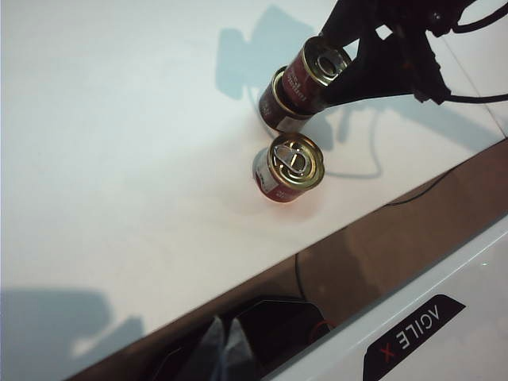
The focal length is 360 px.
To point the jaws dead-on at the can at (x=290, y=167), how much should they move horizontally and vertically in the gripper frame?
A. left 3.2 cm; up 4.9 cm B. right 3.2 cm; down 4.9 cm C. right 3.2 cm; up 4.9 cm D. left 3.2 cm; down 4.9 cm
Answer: B
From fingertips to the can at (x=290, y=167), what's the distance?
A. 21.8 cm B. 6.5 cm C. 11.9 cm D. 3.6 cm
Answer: A
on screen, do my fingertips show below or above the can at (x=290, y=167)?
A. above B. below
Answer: B
